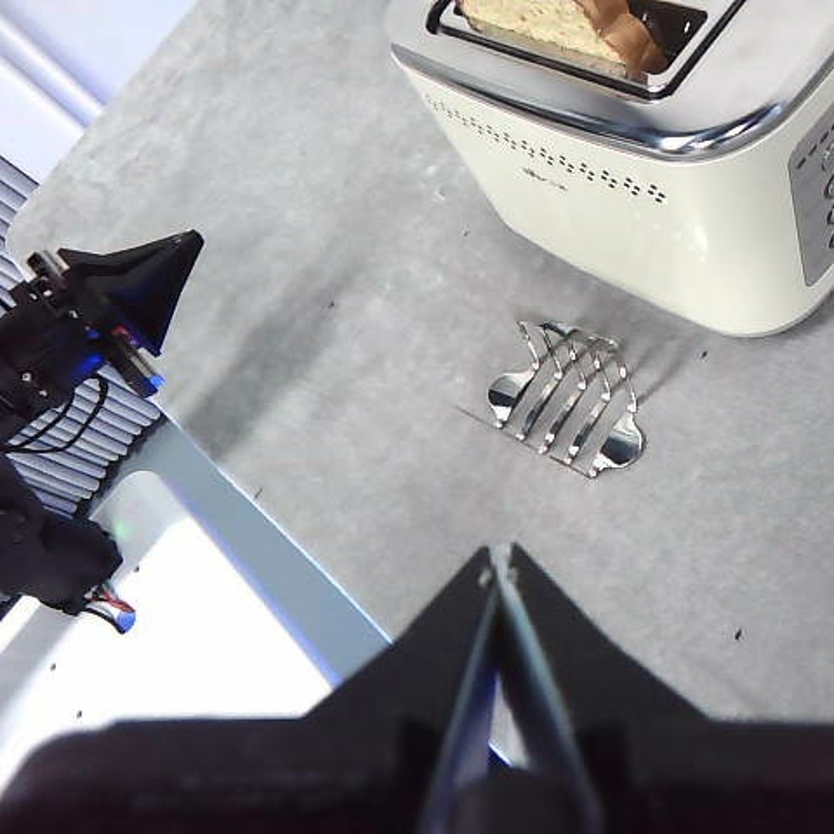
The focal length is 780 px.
in my own camera frame should I move up or down so I'm pointing straight at the bread
up
Based on this wrist cam shot, is the bread left of where the TCP is now? True or false?
false
Project the fingertip-to-bread vector onto the approach axis: how long is it? I need it in centimetres. No need to be exact.
27
